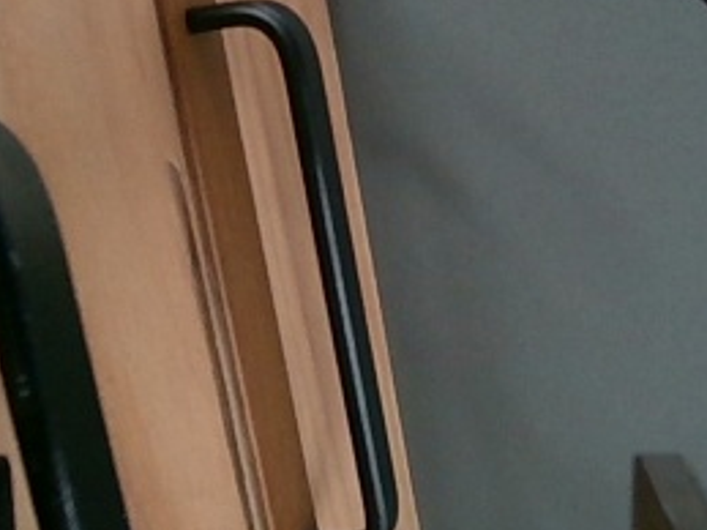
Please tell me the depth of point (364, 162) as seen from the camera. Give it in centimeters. 42.2 centimetres
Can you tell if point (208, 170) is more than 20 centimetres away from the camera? yes
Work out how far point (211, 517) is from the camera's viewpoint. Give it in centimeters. 26.8 centimetres
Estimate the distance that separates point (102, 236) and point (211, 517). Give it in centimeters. 7.9 centimetres
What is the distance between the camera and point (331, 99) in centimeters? 40.6 centimetres
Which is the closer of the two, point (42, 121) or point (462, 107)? point (42, 121)
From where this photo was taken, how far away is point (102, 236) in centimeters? 23.1 centimetres
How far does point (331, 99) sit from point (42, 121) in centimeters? 20.6 centimetres
